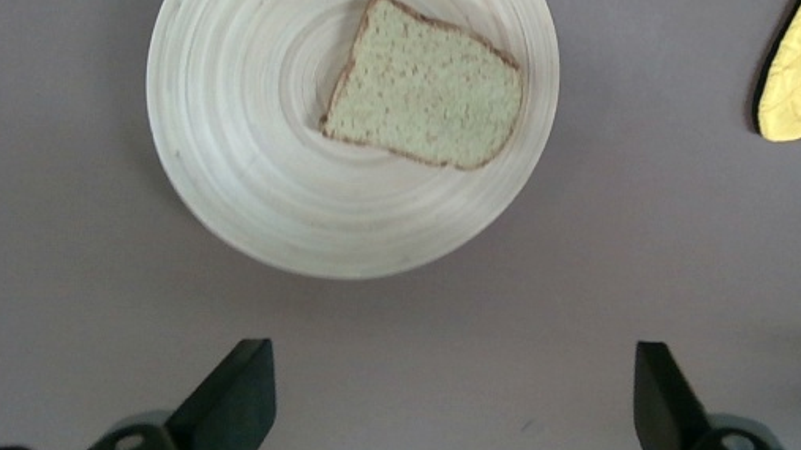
If the toast and the plate near (236,13) were each packed in a box cut exactly to size, which box would the toast go into, the bigger box or the smaller box?
the smaller box
Would you advise leaving a bigger empty area for the plate near (236,13) than for the toast on a desk?
yes
